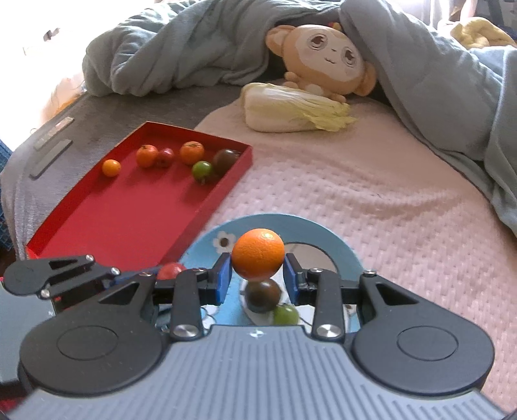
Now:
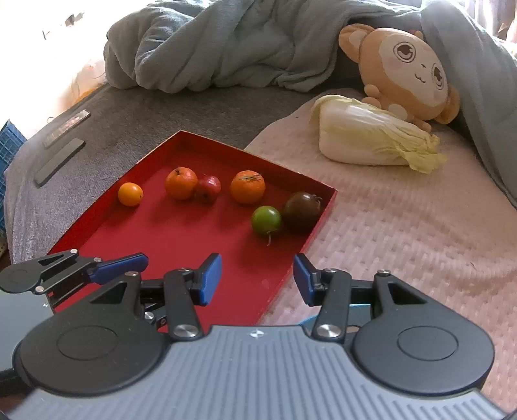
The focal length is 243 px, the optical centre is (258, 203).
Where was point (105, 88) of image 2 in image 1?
[85, 97]
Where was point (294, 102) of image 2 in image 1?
[236, 94]
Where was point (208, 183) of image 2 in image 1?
[165, 152]
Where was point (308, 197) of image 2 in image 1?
[229, 151]
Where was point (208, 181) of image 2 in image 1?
[165, 151]
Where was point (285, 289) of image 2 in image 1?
[215, 214]
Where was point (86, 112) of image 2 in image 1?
[70, 118]
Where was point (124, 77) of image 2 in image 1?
[102, 86]
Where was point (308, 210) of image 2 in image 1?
[230, 160]
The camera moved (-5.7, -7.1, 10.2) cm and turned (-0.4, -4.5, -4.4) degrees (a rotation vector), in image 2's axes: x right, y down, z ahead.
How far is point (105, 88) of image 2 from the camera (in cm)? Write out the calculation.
In image 1: (85, 97)
Lens distortion: too large to triangulate
Estimated depth ≈ 65.1 cm
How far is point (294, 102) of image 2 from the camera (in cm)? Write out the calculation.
In image 1: (236, 94)
Lens distortion: too large to triangulate
Estimated depth ≈ 42.1 cm
